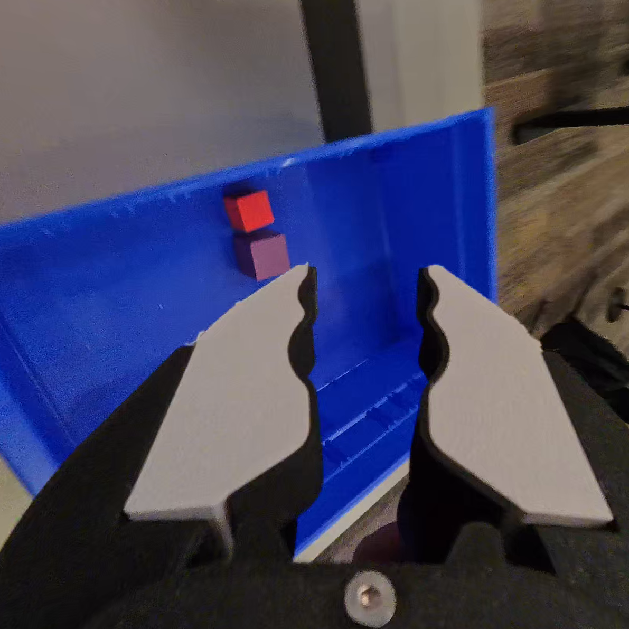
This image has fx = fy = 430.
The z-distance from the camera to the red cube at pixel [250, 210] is 266 millimeters.
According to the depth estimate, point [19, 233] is 146 millimeters from the camera.
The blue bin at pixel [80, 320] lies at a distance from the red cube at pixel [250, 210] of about 112 millimeters.
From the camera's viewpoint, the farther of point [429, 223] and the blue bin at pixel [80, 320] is point [429, 223].
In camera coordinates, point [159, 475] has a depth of 70 millimeters.
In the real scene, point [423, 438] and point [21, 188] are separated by 237 millimeters, point to point.
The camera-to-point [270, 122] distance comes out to 282 millimeters.
